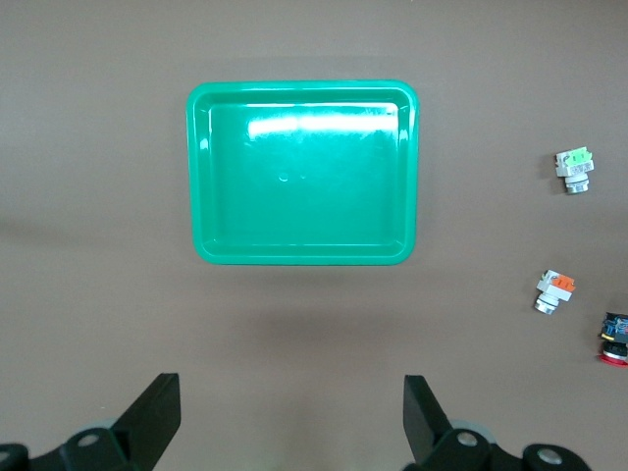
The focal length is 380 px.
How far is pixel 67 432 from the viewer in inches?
26.10

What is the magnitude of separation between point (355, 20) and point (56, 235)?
57.0cm

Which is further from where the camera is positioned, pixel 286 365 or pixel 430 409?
pixel 286 365

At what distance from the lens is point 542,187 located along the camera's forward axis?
0.57 metres

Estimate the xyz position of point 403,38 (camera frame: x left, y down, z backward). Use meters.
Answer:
(-0.124, -0.289, -0.542)

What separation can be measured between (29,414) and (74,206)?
1.251 feet

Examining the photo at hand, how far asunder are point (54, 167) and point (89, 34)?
0.678ft

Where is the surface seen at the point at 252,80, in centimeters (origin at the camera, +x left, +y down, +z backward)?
(9.5, -23.4, -55.9)

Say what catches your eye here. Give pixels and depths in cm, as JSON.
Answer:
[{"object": "green tray", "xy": [304, 172], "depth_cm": 57.6}]

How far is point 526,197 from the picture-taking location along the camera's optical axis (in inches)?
22.50

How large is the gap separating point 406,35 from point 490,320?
17.72 inches

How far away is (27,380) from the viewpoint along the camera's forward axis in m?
0.65

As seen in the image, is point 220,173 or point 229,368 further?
point 229,368

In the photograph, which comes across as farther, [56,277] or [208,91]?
[56,277]

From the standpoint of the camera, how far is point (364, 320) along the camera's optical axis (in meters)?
0.61

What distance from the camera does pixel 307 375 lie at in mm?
629

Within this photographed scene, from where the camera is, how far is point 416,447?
0.13 metres

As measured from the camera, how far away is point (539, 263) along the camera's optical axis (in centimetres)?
58.6
